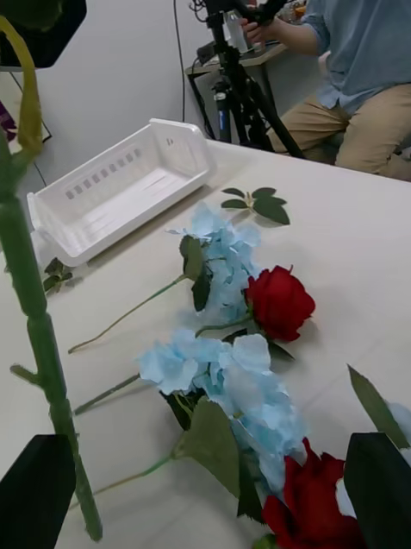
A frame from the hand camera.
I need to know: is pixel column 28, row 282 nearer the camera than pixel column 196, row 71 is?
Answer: yes
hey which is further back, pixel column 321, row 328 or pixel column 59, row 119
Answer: pixel column 59, row 119
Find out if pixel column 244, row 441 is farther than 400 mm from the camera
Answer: no
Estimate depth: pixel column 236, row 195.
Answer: 611 mm
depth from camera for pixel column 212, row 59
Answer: 2007 mm
